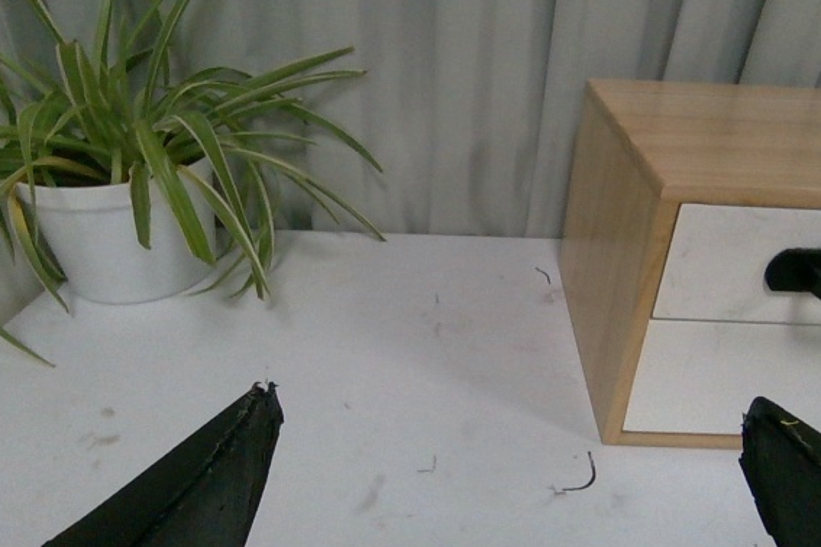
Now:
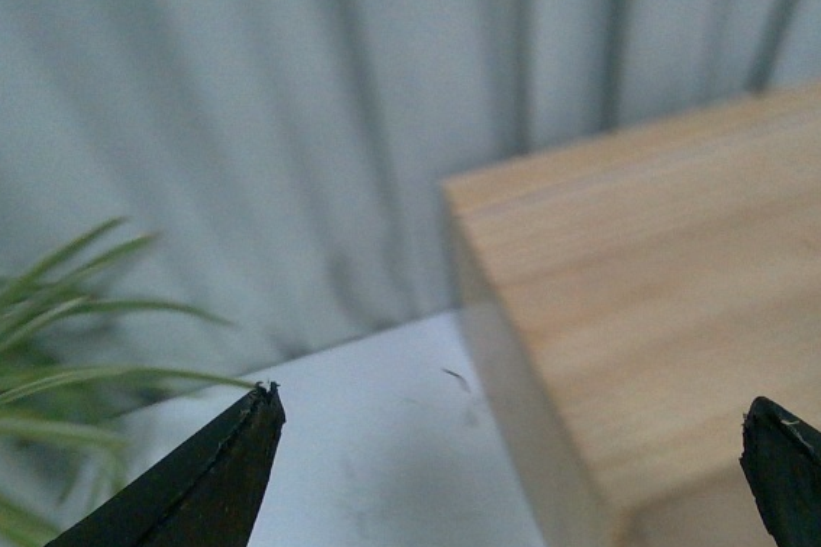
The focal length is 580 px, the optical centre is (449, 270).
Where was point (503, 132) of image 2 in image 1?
[642, 75]
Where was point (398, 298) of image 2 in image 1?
[516, 205]
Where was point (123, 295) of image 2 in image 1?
[326, 115]
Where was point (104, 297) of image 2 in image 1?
[314, 110]
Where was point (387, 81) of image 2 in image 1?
[568, 0]
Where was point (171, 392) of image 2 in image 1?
[317, 226]
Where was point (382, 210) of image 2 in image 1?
[530, 114]
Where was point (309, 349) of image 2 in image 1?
[429, 229]
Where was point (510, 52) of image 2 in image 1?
[665, 10]
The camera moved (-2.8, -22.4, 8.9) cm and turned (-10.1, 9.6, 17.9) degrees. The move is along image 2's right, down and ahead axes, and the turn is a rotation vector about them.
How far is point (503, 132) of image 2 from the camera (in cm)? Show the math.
In image 1: (642, 75)
Lens distortion: small
Without the rotation = (642, 75) rotated by (10.1, -9.6, -17.9) degrees = (464, -76)
Parallax in y = -76 - 132 = -208 px
Pixels from centre = -76 - 270 = -346 px
Depth = (focal length × move down - pixels from centre × move ahead) / parallax = (580 × (-22.4) - (-346) × 8.9) / (-208) = (-12992 - (-3079.4)) / (-208) = -9912.6 / (-208) = 47.7 cm
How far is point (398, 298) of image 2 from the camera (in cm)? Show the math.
In image 1: (516, 205)
Lens distortion: small
Without the rotation = (516, 205) rotated by (10.1, -9.6, -17.9) degrees = (380, 97)
Parallax in y = 97 - 298 = -201 px
Pixels from centre = 97 - 270 = -173 px
Depth = (focal length × move down - pixels from centre × move ahead) / parallax = (580 × (-22.4) - (-173) × 8.9) / (-201) = (-12992 - (-1539.7)) / (-201) = -11452.3 / (-201) = 57.0 cm
